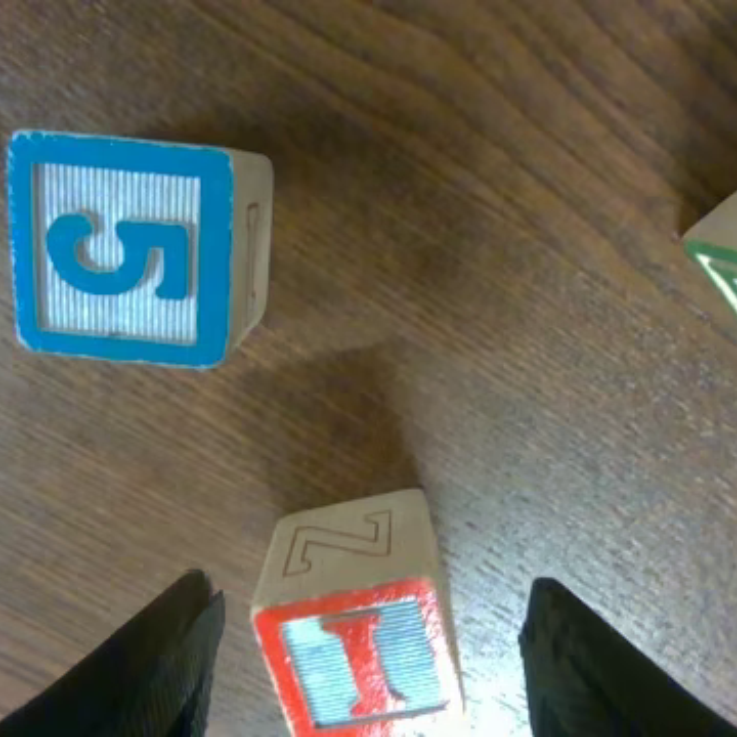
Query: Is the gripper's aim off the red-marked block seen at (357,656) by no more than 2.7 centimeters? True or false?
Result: True.
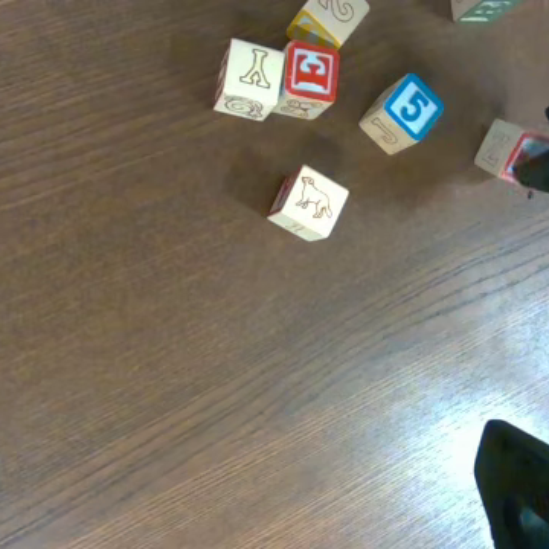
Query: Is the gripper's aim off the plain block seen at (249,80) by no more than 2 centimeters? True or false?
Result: False.
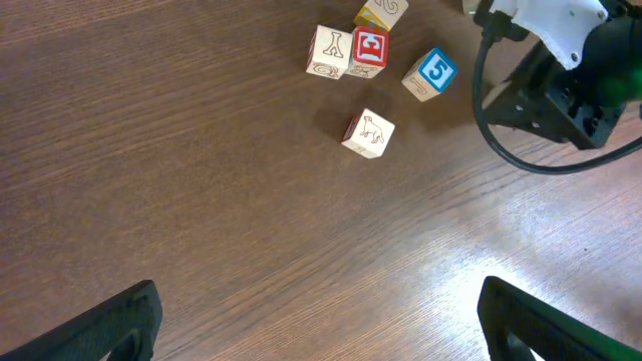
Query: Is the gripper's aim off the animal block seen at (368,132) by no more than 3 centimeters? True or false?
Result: False.
